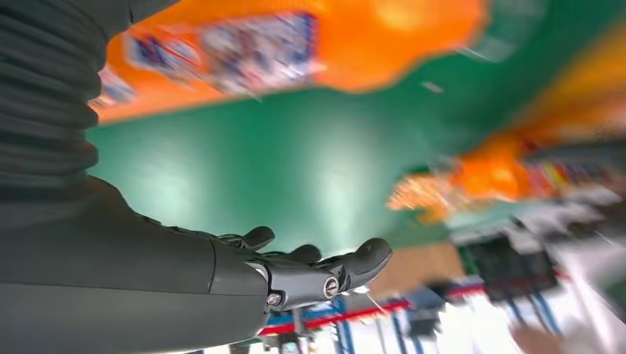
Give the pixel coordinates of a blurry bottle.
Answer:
[295,44]

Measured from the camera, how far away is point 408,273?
72.1 centimetres
